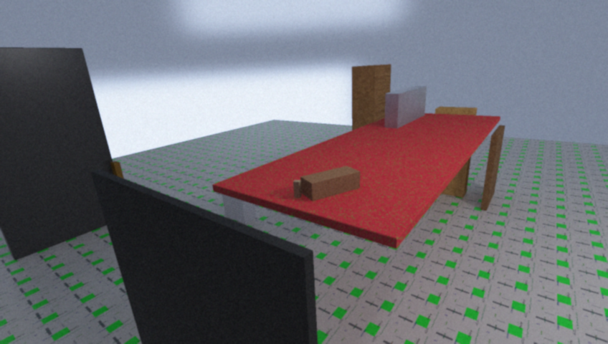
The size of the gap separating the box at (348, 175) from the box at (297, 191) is 9 mm.
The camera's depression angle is 19°.
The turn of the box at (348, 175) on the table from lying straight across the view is 28°.
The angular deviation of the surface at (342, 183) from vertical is 0°.
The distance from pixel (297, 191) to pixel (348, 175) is 171 mm.
